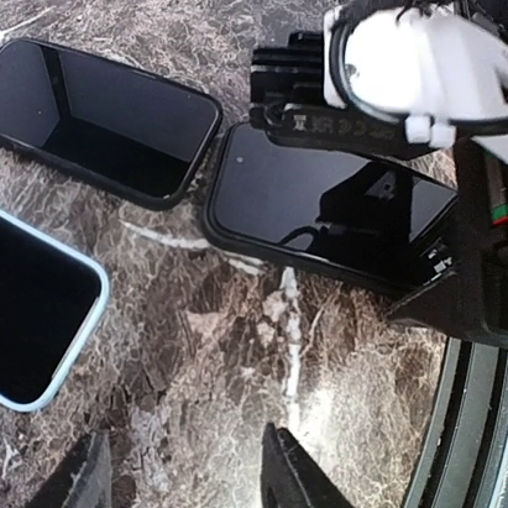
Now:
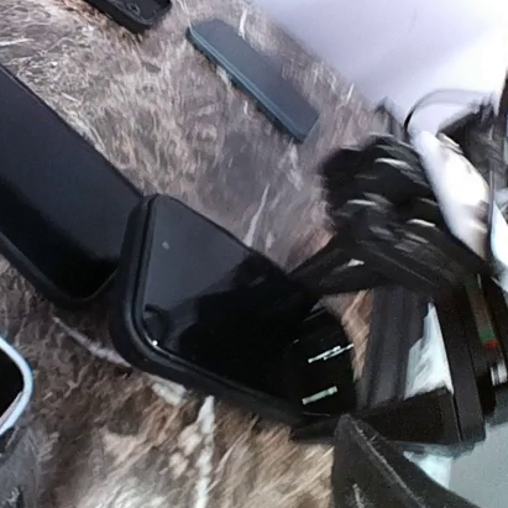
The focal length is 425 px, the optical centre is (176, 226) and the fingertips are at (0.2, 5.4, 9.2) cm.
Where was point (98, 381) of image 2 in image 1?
[175, 267]
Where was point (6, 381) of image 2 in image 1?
[87, 289]
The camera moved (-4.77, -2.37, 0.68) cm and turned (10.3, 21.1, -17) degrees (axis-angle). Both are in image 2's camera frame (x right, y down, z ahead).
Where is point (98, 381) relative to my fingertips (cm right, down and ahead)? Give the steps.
Same point in image 1: (175, 267)
Lens distortion: significant, but it mostly cancels in the depth
Corrected for the turn = (175, 267) rotated by (-10.3, -21.1, 17) degrees = (-16, 325)
Disparity in x = -16 - 98 = -114 px
Pixels from centre = -16 - 176 = -192 px
Depth = (focal length * move right - pixels from centre * move ahead) / disparity = (425 * (-4.77) - (-192) * 0.68) / (-114) = (-2027.25 - (-130.56)) / (-114) = -1896.69 / (-114) = 16.6 cm
Right of the camera: about -3.3 cm
Down from the camera: about 6.5 cm
From the fingertips = (right, down, depth) - fingertips = (-3.3, 6.5, 16.6) - (0.2, 5.4, 9.2) = (-3.5, 1.1, 7.4) cm
Between the fingers? no
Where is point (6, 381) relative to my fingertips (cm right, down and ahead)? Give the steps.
Same point in image 1: (87, 289)
Lens distortion: too large to triangulate
Estimated depth: about 14.1 cm
Right of the camera: about -6.2 cm
Down from the camera: about 5.7 cm
From the fingertips = (right, down, depth) - fingertips = (-6.2, 5.7, 14.1) - (0.2, 5.4, 9.2) = (-6.4, 0.3, 4.9) cm
Between the fingers? no
